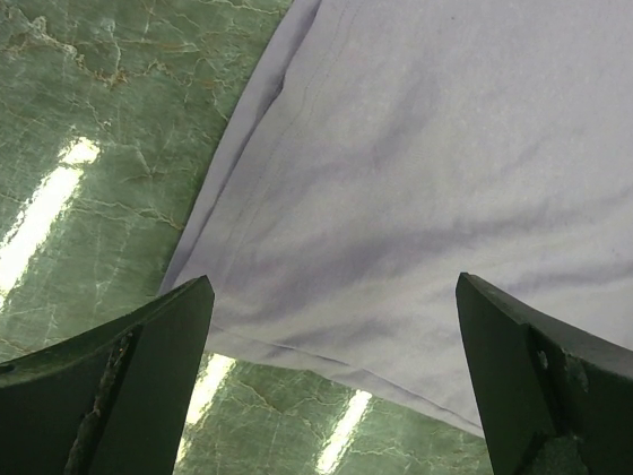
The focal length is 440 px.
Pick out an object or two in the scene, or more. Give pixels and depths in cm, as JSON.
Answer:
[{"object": "lavender hem", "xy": [343, 371], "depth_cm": 25.2}]

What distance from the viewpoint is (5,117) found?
0.18 m

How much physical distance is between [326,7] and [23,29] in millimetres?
134

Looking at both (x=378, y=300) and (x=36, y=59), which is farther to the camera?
(x=378, y=300)

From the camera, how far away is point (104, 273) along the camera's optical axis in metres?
0.20

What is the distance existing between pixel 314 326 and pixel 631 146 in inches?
10.88

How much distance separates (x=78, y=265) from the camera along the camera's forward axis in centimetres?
19.9

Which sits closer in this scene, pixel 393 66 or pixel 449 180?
pixel 393 66

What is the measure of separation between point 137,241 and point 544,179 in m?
0.25

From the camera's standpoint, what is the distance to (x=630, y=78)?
310 millimetres

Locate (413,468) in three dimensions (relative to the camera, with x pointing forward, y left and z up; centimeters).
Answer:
(28.4, -6.3, -15.0)

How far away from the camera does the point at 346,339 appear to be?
9.80 inches

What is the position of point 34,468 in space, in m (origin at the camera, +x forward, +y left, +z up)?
(0.067, 0.042, -0.034)

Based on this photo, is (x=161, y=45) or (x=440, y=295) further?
(x=440, y=295)

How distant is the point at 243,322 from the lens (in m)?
0.23

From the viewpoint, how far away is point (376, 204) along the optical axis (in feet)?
0.81

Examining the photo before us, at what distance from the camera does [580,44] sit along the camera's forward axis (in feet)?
0.95

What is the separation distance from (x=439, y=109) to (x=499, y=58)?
5.6cm
